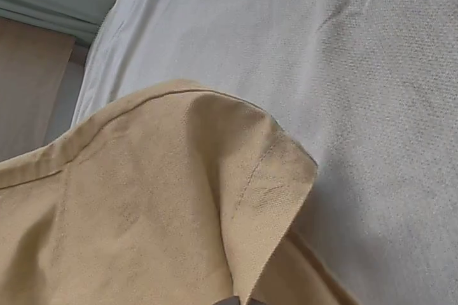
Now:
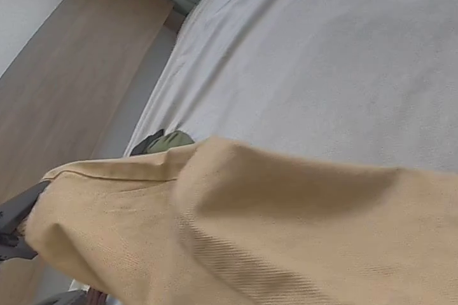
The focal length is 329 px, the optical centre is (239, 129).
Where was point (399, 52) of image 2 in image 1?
[227, 57]
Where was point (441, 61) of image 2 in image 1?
[255, 60]
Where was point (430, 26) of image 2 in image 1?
[248, 26]
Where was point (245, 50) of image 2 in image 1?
[129, 77]
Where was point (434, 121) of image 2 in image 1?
hidden
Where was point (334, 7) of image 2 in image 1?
[185, 22]
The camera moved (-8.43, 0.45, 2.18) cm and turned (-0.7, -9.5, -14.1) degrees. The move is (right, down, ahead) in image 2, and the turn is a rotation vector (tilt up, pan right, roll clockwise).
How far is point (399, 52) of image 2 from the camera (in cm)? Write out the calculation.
Same point in image 1: (227, 57)
Lens distortion: too large to triangulate
Estimated depth: about 26.1 cm
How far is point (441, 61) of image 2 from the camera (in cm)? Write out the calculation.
Same point in image 1: (255, 60)
Lens distortion: too large to triangulate
Estimated depth: about 21.8 cm
